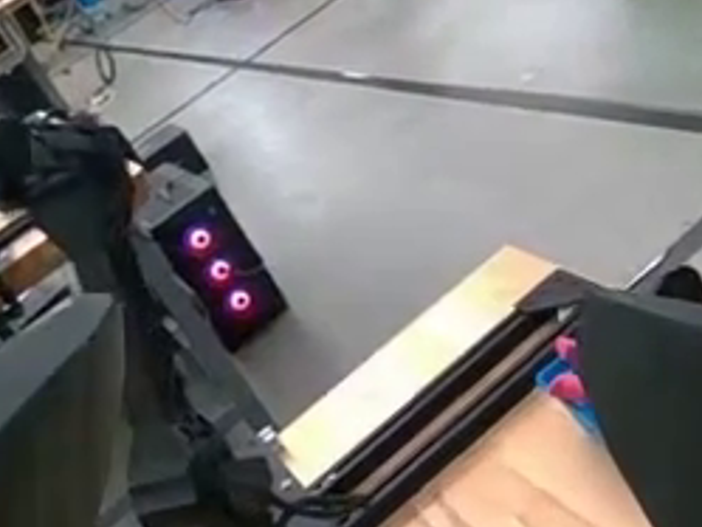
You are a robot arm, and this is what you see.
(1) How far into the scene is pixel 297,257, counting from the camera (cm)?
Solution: ~312.6 cm
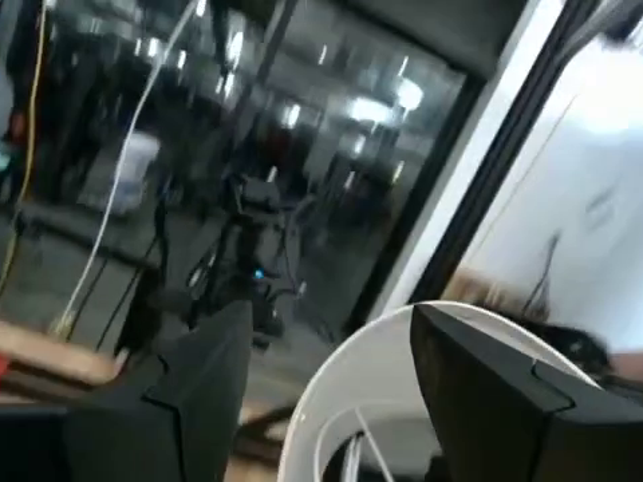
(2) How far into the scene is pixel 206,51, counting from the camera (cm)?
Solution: ~306.1 cm
